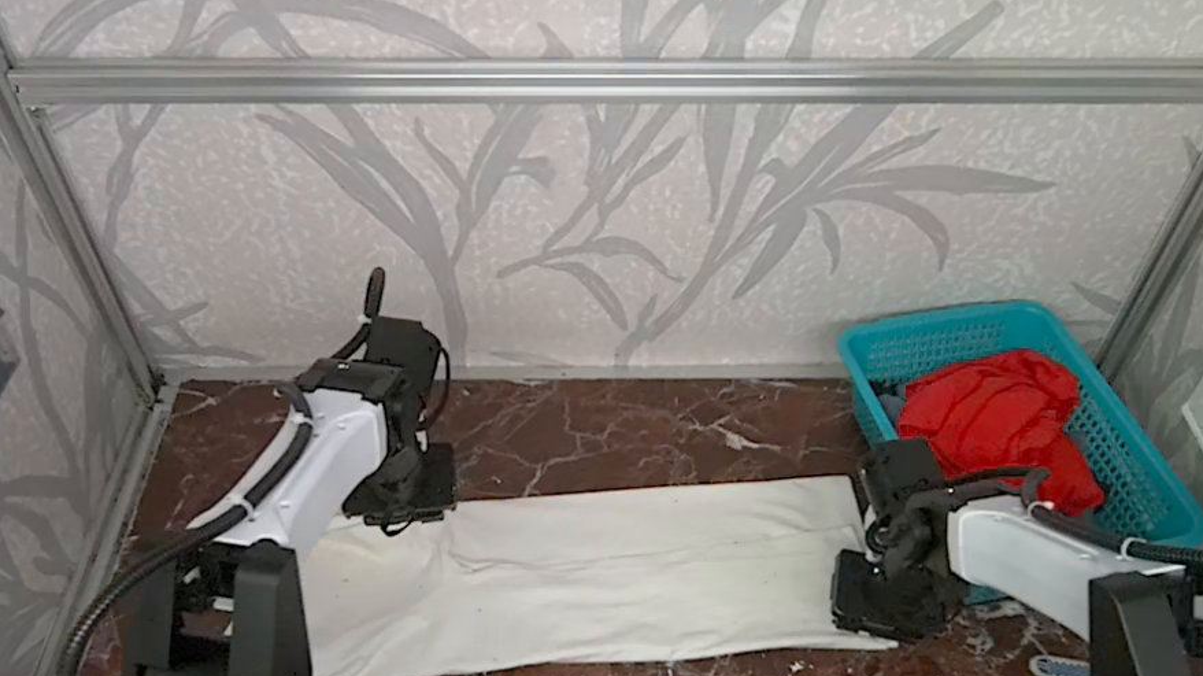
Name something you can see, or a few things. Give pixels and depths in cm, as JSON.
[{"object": "aluminium frame crossbar", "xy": [34, 84], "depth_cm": 95.8}]
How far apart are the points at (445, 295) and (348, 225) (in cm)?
14.1
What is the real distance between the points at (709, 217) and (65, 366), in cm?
73.6
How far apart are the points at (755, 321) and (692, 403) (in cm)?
13.2
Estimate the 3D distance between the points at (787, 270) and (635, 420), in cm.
24.9
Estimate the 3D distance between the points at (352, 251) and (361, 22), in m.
0.273
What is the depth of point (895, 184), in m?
1.095
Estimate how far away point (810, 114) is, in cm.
103.1
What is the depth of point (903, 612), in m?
0.887
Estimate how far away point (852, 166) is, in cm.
108.0
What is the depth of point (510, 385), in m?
1.241
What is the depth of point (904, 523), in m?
0.776
